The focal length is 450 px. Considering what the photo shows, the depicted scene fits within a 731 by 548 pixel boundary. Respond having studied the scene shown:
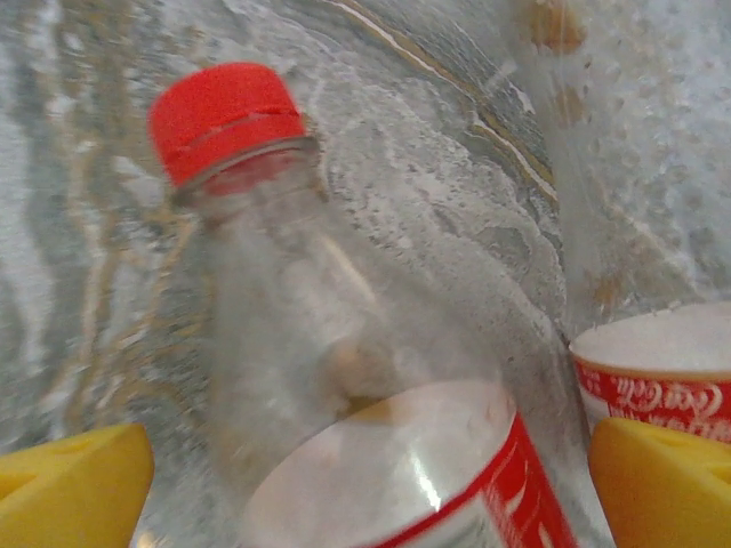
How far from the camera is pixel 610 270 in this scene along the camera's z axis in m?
0.136

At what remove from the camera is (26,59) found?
118 millimetres

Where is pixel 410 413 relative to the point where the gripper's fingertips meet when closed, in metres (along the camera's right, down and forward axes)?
(0.007, -0.010, -0.011)

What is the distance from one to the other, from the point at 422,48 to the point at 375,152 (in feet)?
0.112

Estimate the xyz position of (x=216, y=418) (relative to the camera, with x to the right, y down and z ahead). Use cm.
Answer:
(-4.2, 4.0, 12.3)

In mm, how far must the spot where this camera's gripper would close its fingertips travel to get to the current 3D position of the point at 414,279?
51

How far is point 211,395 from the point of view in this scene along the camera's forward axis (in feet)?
0.403

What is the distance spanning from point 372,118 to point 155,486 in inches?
4.71

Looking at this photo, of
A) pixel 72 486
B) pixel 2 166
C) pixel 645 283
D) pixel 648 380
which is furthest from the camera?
pixel 645 283

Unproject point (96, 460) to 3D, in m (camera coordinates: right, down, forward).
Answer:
(-0.047, 0.032, 0.076)

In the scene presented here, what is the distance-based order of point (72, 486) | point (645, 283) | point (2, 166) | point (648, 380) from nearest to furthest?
1. point (72, 486)
2. point (648, 380)
3. point (2, 166)
4. point (645, 283)

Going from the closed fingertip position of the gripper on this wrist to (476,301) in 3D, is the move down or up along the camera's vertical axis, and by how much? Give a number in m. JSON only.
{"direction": "up", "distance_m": 0.027}

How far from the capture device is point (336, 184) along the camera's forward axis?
0.416 feet

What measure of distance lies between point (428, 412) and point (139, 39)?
0.403 feet

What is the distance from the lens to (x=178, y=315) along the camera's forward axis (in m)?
0.122

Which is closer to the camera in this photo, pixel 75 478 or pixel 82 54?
pixel 75 478

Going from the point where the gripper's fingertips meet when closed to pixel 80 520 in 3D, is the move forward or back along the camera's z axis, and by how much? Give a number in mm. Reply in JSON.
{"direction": "back", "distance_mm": 21}

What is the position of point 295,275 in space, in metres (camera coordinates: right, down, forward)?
(-0.020, 0.000, 0.124)

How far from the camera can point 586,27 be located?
0.445ft

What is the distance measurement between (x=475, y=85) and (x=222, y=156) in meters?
0.085

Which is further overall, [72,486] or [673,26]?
[673,26]

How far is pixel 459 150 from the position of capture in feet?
0.430

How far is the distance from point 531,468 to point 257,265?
0.083 meters

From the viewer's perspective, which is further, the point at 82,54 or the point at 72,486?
the point at 82,54

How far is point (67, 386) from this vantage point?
0.119 metres

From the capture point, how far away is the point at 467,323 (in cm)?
13.1
